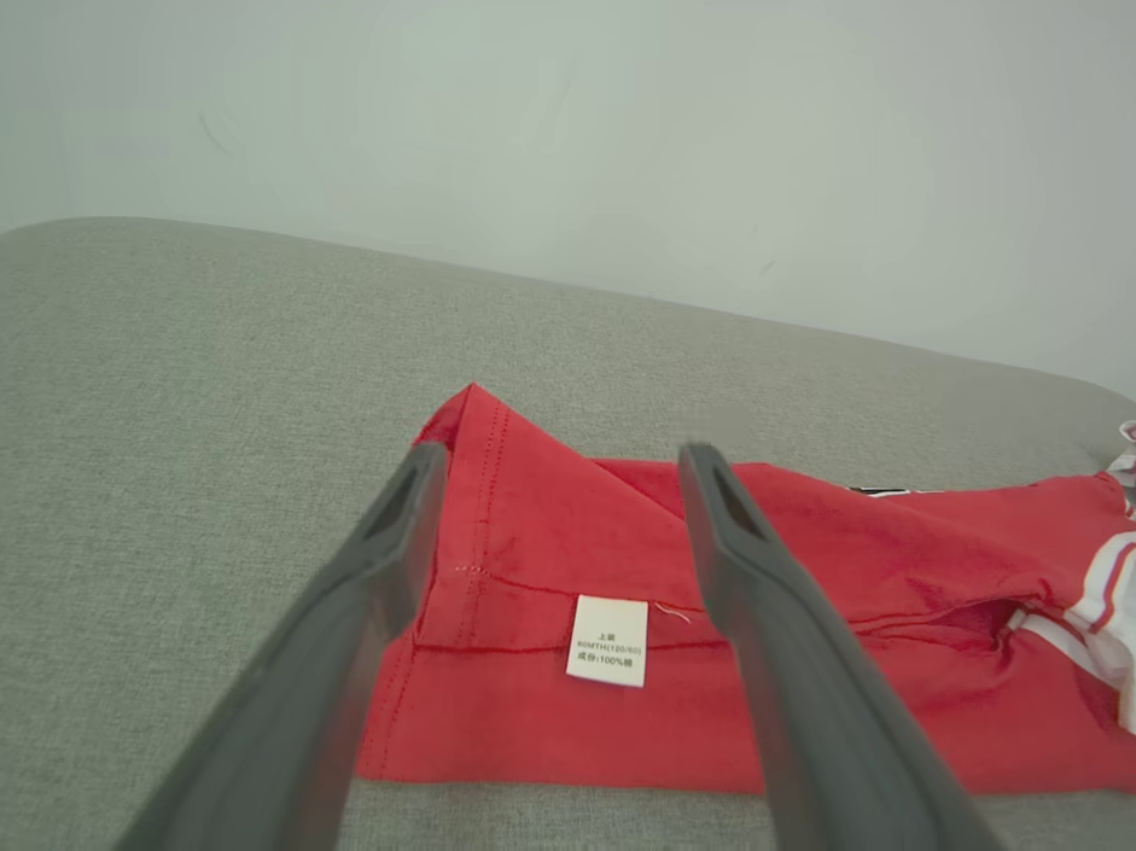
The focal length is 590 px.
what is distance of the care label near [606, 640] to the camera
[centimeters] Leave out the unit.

19.3

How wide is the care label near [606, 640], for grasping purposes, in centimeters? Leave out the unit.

2.5

